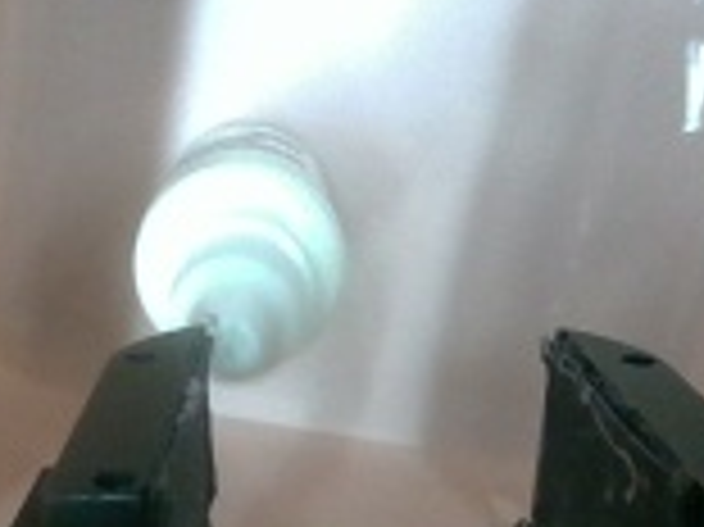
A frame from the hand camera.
camera to the small white bottle at (x=238, y=247) distance pls
Round it. Tell me briefly.
=> The small white bottle at (x=238, y=247) lies at roughly 13cm from the camera.
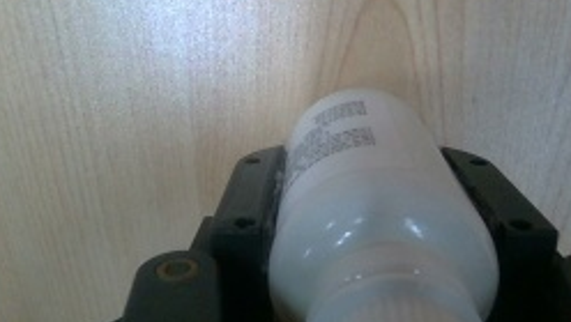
camera to the surface at (x=505, y=307) distance pls
Round it. Tell me briefly.
=> The surface at (x=505, y=307) lies at roughly 8cm from the camera.
